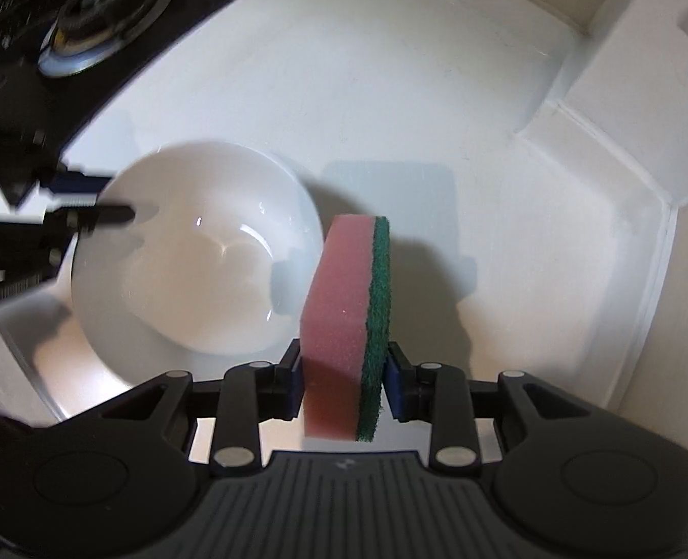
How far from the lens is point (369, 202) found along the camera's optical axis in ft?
0.927

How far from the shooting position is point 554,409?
7.2 centimetres

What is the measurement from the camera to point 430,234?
0.277 m

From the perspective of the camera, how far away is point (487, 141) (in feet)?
0.970

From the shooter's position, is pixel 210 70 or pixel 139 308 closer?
pixel 139 308

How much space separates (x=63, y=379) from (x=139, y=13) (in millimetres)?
412

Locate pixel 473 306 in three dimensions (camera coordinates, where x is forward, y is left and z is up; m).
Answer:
(0.264, -0.094, -0.020)

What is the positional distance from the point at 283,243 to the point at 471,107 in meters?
0.209

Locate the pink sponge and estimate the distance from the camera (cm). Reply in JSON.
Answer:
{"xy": [341, 316], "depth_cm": 11.7}

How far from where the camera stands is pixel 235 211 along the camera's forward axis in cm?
25.1

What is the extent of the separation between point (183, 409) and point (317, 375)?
5.1 cm

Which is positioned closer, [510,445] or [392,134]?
[510,445]

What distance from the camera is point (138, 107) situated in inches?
12.05

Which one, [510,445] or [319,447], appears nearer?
[510,445]

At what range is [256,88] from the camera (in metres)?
0.308

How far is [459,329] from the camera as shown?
26.1 centimetres

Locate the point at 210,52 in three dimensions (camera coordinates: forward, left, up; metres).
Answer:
(0.321, 0.139, 0.230)

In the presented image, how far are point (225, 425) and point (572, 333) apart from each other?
0.905ft
